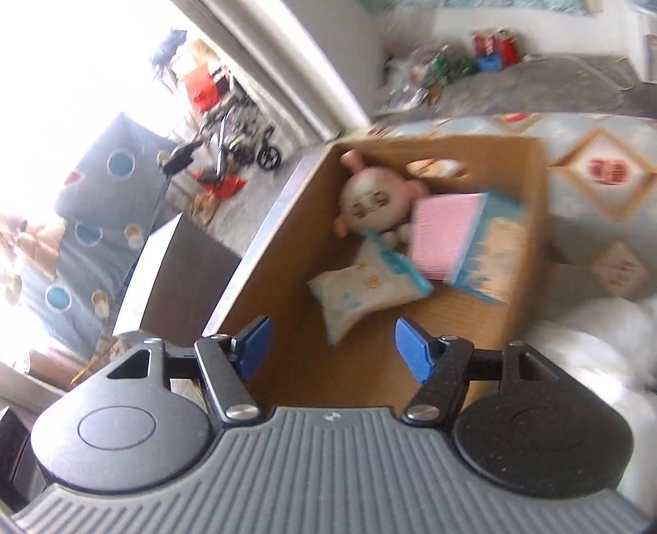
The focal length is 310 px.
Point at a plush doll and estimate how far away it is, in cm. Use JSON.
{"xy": [377, 199], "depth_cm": 39.7}
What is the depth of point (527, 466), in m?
0.04
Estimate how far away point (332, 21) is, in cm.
135.0
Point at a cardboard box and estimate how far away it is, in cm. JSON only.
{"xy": [361, 371], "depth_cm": 33.8}
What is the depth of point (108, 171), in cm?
185.2
